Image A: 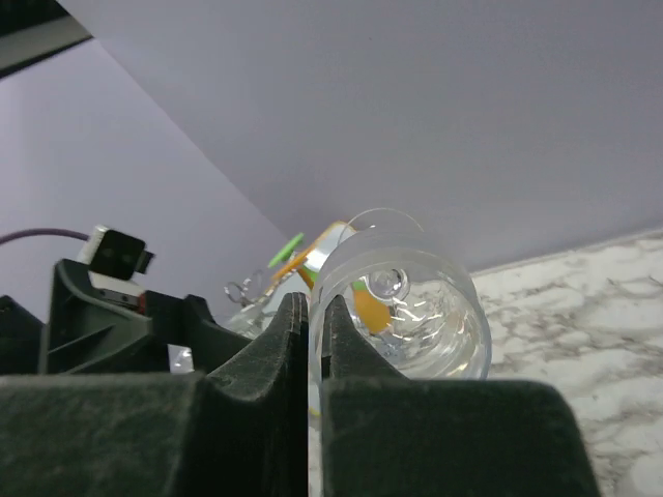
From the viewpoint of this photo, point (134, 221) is 0.896 metres away.
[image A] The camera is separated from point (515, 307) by 0.697 metres.
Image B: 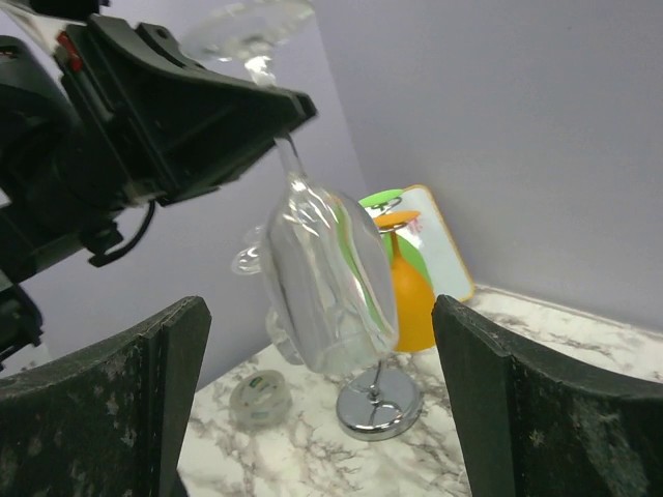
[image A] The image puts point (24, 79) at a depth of 0.836 metres.
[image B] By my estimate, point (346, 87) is 0.994 metres from the camera.
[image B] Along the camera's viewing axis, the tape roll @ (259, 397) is 0.749 metres out.
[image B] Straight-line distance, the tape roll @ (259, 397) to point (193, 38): 0.648 metres.
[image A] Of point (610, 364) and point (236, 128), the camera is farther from point (236, 128).
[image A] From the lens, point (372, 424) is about 0.032 metres away.
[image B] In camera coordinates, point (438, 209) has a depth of 0.912 metres.
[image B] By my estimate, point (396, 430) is 0.629 metres from the camera.
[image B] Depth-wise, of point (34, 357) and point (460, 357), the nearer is point (460, 357).
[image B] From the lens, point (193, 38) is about 0.239 metres away.
